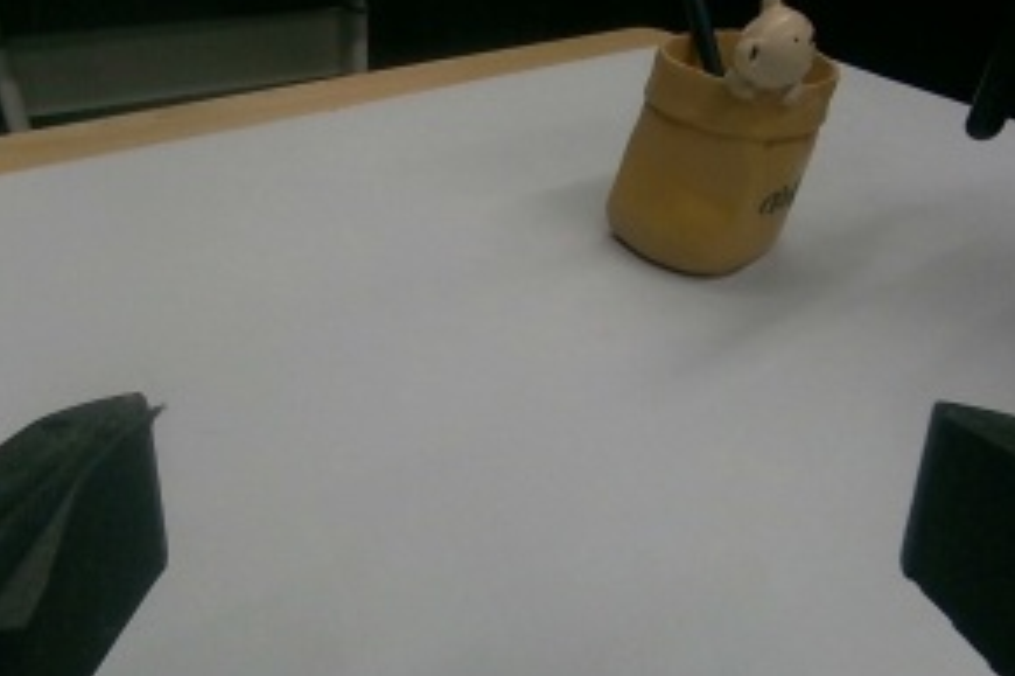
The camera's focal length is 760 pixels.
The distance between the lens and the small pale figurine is 25.6 centimeters.
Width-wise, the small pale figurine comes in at 2.7 centimeters.
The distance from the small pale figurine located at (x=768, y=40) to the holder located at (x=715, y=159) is 4.6 centimeters.
